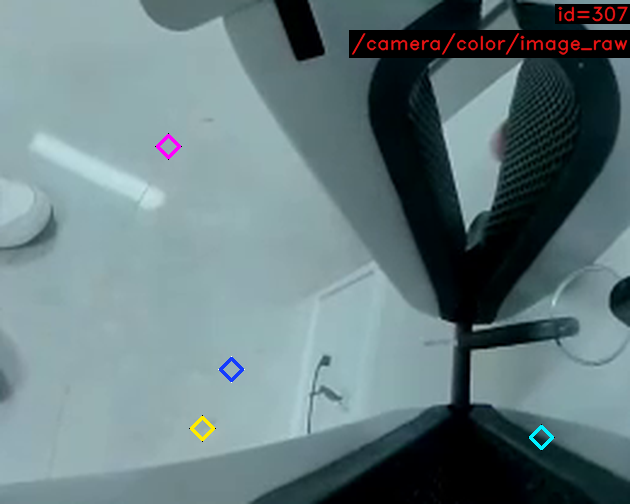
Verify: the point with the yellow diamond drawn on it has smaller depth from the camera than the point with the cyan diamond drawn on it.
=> No
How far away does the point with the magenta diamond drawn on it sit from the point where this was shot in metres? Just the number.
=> 0.580
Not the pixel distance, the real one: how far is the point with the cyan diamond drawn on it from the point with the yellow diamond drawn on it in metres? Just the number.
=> 0.557
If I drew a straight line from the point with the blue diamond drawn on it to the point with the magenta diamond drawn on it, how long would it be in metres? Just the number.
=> 0.344
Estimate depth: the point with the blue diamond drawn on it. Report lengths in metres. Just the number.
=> 0.570
